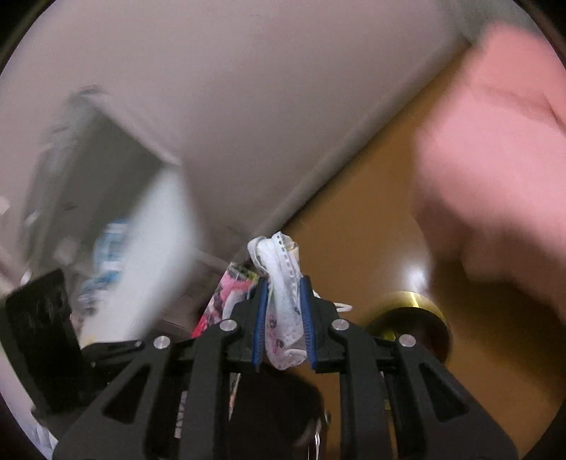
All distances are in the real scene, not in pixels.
| dist the spot at (357, 351) to the spot at (179, 360) | 6.1 centimeters |
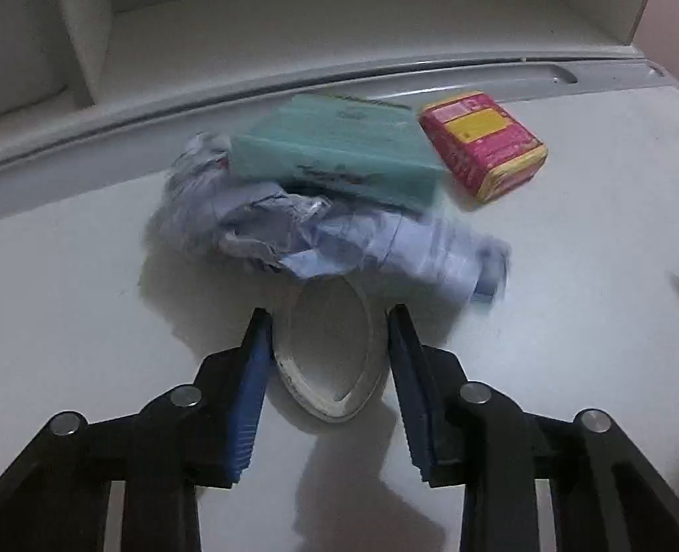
| dist the spot at (134, 267) to the spot at (208, 543) | 11.8 centimeters |
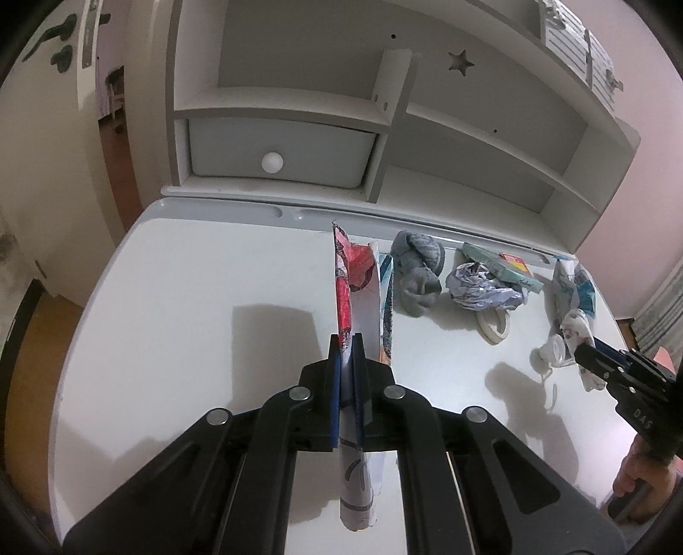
| dist the spot at (388, 427) to the spot at (326, 173) | 30.6 centimeters |
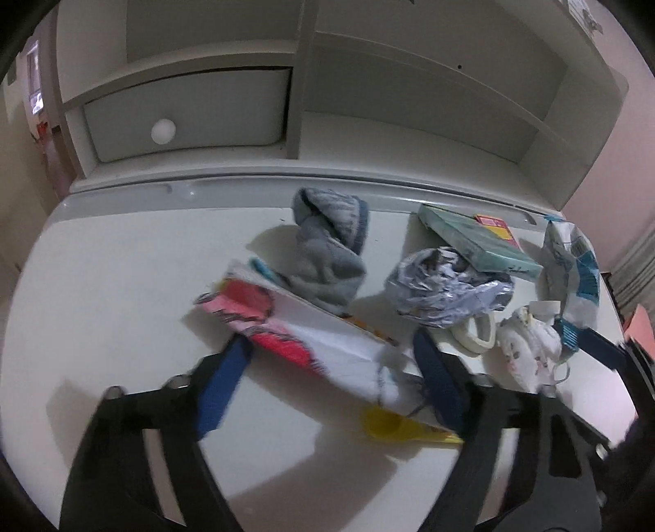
| dist the spot at (119, 258) to the spot at (327, 403) | 18.4 centimeters |
